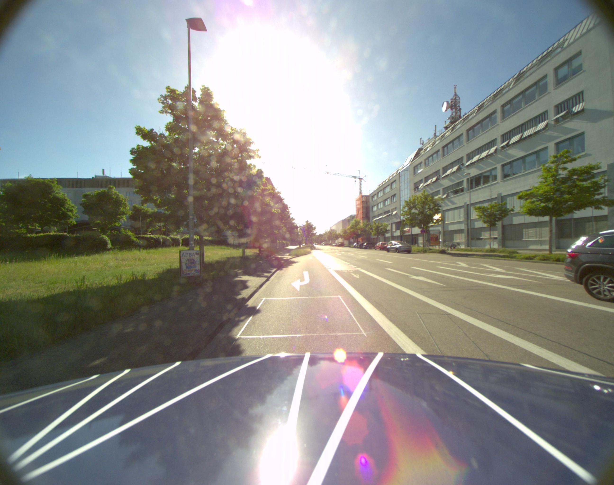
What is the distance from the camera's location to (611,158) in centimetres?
1658

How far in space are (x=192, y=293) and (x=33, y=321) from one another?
3.48 m

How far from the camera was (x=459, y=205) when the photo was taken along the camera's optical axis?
32.8 metres

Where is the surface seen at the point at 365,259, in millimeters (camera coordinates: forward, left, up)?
(19156, -5132, -1327)

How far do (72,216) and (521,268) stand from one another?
44.0 m

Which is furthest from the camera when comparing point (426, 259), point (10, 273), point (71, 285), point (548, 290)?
point (426, 259)

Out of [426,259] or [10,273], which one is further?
[426,259]

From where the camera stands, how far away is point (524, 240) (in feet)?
77.2

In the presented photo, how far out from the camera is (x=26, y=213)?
922 inches

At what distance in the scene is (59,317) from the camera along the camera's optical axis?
3822mm

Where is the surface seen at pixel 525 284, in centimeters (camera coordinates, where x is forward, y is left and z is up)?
(759, -765, -138)

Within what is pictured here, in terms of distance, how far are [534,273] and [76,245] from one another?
118 feet

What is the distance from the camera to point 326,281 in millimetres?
9394

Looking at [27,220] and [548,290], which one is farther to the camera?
[27,220]

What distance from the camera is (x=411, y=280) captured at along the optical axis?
29.1 ft

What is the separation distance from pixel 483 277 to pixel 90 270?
19648mm

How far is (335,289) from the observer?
7626mm

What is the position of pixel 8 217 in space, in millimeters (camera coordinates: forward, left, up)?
(23589, 32777, 3016)

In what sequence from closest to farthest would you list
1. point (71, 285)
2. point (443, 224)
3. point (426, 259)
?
point (71, 285), point (426, 259), point (443, 224)

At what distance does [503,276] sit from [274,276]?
33.6 feet

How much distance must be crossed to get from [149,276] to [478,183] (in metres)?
40.1

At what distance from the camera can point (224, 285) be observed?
323 inches

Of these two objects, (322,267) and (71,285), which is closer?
(71,285)
